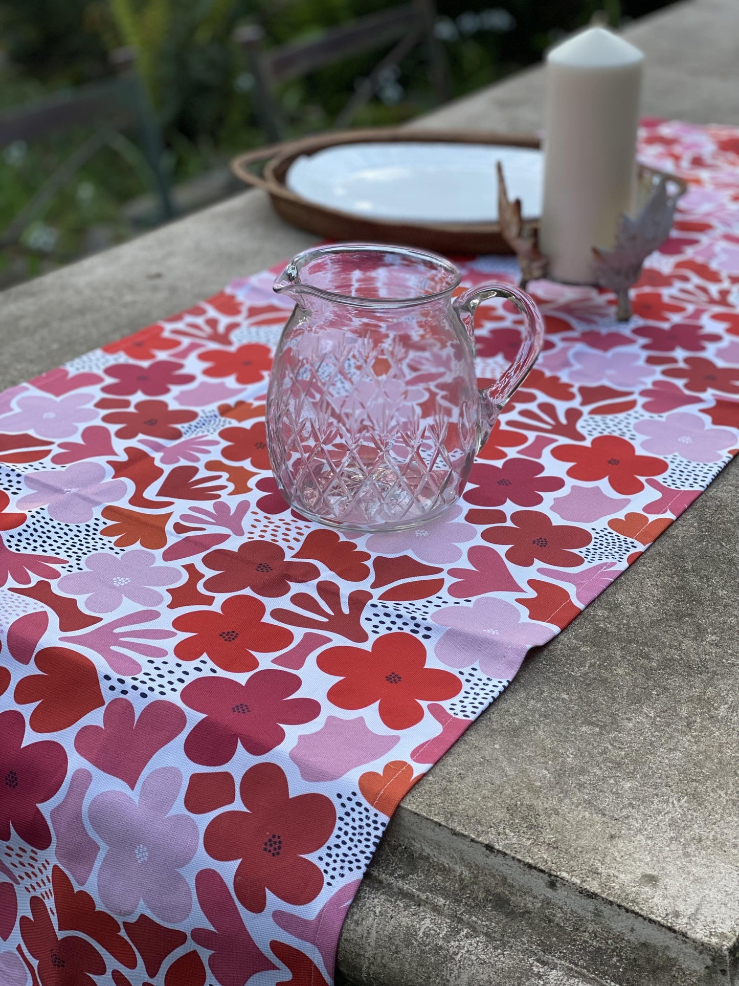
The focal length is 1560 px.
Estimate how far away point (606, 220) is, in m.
1.192
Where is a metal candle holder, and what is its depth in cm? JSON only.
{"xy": [626, 243], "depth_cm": 116.1}
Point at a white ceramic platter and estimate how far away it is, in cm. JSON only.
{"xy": [418, 179], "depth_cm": 141.8}
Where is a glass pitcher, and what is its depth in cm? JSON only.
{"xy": [381, 386], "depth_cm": 92.7}
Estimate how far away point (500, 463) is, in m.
1.010
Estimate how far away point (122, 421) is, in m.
1.058
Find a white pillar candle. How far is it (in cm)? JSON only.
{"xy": [588, 148], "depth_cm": 116.9}
